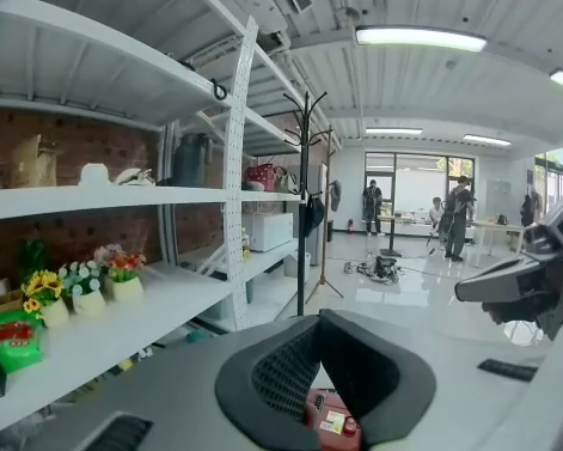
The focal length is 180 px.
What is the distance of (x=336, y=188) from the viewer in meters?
1.569

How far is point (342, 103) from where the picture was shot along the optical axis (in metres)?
2.893

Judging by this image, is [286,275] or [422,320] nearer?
[422,320]

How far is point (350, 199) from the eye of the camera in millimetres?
4727

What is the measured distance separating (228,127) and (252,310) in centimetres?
117.6

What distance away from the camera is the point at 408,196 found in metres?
4.218

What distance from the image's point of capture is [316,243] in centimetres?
253.7

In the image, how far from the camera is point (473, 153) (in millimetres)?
3161

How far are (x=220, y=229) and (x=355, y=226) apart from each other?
4078 millimetres

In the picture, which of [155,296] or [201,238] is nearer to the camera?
[155,296]

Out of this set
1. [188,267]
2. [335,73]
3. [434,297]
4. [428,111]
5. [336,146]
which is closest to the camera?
[188,267]

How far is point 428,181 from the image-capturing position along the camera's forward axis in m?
3.919

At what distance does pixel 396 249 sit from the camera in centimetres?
326.3

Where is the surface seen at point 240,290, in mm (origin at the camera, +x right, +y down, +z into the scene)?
(-213, 326, 897)

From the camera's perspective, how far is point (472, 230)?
3512 millimetres

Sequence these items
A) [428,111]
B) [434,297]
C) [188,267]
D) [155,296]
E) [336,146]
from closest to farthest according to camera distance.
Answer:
[155,296]
[188,267]
[434,297]
[428,111]
[336,146]

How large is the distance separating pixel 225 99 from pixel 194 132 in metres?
0.550

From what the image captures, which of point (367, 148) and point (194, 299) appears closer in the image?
point (194, 299)

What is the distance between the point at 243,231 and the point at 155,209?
605 mm

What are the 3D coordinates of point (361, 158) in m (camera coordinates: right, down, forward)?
(2.160, -1.889, 4.475)

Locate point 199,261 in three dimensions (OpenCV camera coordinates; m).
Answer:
(-0.540, 0.229, 1.146)

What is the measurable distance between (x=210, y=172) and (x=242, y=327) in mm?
1184

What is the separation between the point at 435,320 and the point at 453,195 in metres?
2.587
